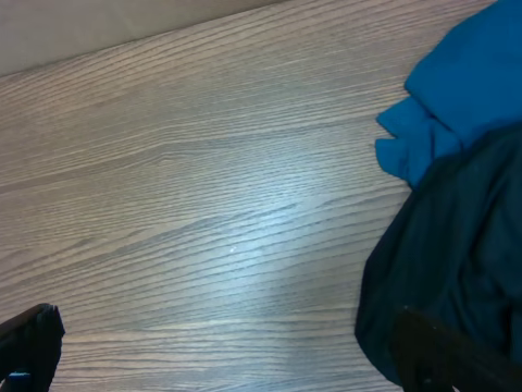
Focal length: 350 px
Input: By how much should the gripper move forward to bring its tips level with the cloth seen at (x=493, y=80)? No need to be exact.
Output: 0.30 meters
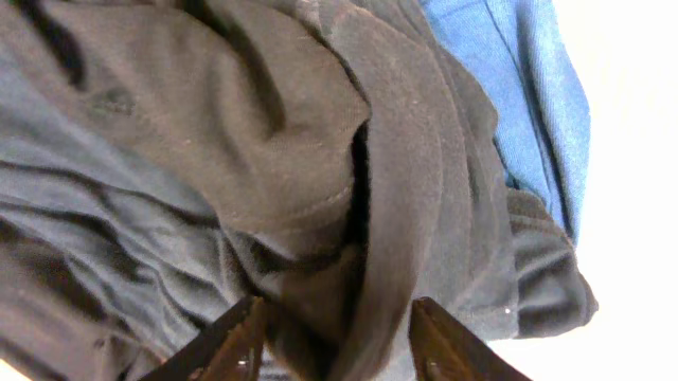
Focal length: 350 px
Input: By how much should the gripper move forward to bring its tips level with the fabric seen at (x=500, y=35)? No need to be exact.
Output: 0.11 meters
